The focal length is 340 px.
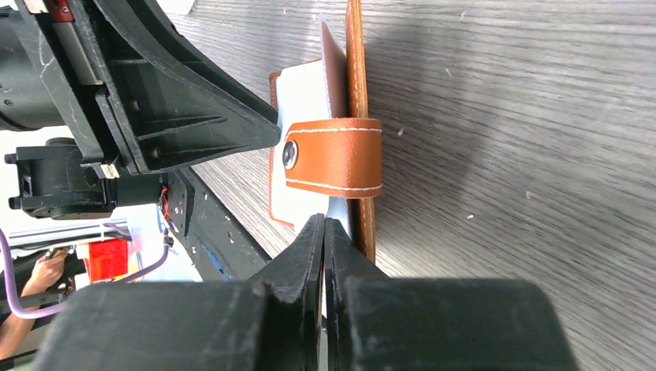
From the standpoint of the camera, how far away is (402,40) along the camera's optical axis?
151 mm

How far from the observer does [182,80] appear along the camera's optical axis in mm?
168

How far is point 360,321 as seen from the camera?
1.25 inches

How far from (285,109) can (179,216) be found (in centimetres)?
26.4

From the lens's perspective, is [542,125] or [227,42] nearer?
[542,125]

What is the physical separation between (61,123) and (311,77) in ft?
0.44

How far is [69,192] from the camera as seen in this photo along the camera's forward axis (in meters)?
0.35

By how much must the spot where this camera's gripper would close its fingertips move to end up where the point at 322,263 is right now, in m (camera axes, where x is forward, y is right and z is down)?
(-0.050, 0.001, 0.006)

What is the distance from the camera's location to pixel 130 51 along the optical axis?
0.531 feet

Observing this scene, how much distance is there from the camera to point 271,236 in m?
0.26

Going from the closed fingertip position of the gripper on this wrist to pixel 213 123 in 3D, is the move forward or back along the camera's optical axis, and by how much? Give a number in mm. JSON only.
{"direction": "forward", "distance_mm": 43}

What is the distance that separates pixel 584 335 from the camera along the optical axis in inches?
4.21

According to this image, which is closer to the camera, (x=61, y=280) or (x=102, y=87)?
(x=102, y=87)

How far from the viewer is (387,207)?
16.6 cm

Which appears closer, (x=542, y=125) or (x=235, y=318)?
(x=235, y=318)

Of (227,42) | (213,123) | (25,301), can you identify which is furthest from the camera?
(25,301)

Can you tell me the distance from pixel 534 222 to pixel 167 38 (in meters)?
0.20

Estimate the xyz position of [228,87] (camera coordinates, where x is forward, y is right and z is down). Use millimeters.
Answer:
(207, -63, -62)

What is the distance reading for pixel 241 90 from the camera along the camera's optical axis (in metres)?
0.21

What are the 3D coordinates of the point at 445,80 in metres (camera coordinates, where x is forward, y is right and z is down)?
(0.137, 0.047, -0.044)

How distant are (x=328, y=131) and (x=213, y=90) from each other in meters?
0.10

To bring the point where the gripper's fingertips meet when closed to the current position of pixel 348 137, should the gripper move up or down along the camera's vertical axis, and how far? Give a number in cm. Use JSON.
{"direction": "up", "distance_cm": 3.2}

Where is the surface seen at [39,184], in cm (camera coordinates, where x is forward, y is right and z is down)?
(34.0, -29.9, -0.3)

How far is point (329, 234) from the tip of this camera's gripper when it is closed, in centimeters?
3.2

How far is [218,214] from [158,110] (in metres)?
0.17

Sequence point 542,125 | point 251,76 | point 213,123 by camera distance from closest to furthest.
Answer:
point 542,125 → point 213,123 → point 251,76

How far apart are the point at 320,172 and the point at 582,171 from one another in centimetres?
8.2
